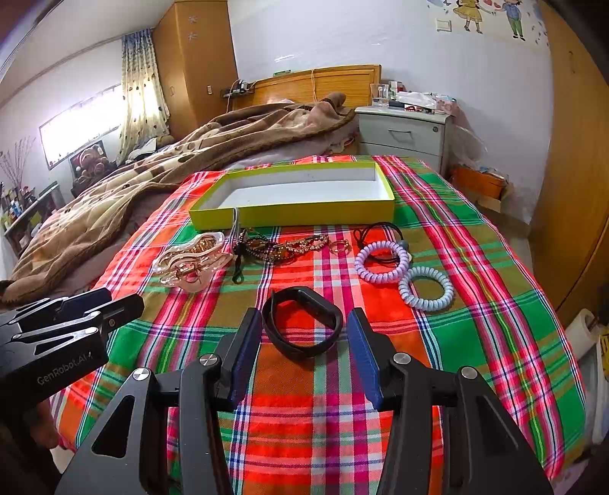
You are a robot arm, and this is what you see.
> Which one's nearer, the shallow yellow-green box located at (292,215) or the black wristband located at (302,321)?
the black wristband
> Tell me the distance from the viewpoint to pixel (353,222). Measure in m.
approximately 0.284 m
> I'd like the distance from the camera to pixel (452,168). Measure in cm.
approximately 92.9 cm
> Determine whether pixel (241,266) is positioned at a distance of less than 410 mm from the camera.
yes
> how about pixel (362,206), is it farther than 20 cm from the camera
yes
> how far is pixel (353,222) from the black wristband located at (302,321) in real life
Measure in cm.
approximately 15.0 cm
